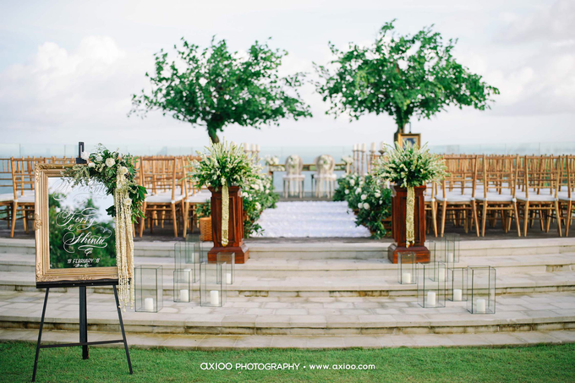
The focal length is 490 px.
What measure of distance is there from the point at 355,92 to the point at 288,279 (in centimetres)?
623

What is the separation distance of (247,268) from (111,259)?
97.6 inches

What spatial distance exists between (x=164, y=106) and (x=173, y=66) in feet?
3.52

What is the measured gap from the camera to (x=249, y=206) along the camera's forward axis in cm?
763

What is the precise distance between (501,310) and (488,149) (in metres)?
12.0

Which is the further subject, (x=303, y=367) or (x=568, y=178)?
(x=568, y=178)

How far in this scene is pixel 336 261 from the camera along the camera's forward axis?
632 cm

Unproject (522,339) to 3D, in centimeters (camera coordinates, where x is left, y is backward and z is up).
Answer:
(-210, -436, -132)

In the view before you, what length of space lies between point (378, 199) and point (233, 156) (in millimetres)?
2697

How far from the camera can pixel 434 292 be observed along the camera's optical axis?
507cm

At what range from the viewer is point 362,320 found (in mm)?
4598

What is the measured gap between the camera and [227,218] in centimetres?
613

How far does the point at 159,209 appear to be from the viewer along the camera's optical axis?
296 inches

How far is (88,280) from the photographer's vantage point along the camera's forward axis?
357 cm

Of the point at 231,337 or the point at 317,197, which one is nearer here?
the point at 231,337

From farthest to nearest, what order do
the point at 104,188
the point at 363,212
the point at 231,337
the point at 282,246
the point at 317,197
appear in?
the point at 317,197
the point at 363,212
the point at 282,246
the point at 231,337
the point at 104,188

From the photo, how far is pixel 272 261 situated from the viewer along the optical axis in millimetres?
6344

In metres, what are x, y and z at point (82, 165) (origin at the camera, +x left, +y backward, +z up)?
(1.51, -3.59, 0.19)

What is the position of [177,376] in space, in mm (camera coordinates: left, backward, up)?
(809, -3611, -1369)

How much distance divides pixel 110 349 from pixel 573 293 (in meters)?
4.99

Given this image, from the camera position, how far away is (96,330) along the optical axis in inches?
182

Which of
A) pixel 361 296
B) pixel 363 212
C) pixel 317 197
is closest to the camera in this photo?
pixel 361 296

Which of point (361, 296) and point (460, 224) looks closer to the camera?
point (361, 296)
